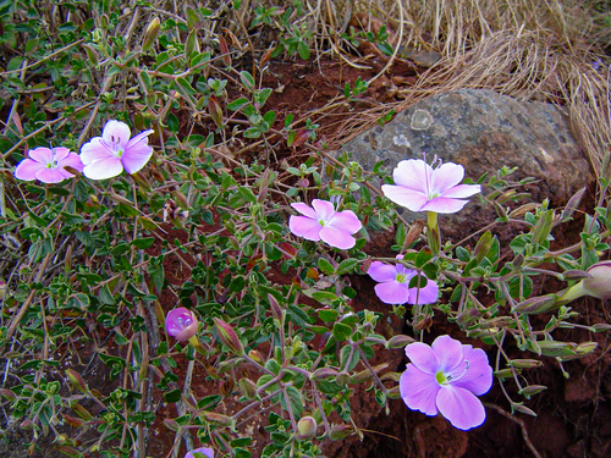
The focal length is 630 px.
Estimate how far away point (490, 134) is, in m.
0.313
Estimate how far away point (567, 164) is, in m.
0.323
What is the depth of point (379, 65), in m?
0.369
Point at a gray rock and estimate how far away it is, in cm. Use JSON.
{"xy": [480, 145], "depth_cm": 31.0}
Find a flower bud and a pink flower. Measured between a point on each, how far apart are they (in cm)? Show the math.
Flower bud: pixel (537, 304), depth ~ 19.6 cm
Pink flower: pixel (429, 187), depth ~ 20.9 cm
Offset across the image ~ 4.9 cm
Depth offset = 20.9 - 19.6 = 1.3 cm
Distance = sqrt(offset across the image**2 + depth offset**2) = sqrt(4.9**2 + 1.3**2) = 5.1 cm
